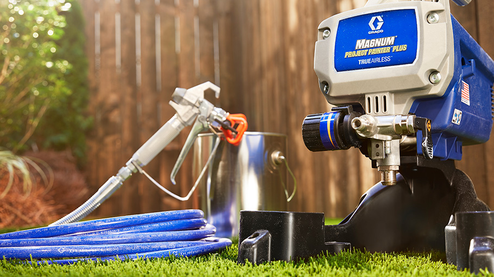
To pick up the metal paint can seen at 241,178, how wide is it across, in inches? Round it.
7 inches or so.
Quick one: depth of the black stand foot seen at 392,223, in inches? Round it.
It's 44 inches away.
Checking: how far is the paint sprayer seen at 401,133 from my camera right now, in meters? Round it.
I'd say 0.96 meters.
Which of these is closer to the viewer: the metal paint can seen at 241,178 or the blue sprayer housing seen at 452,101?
The closer one is the blue sprayer housing.
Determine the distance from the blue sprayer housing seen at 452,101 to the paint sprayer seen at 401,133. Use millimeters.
About 100 millimeters apart.
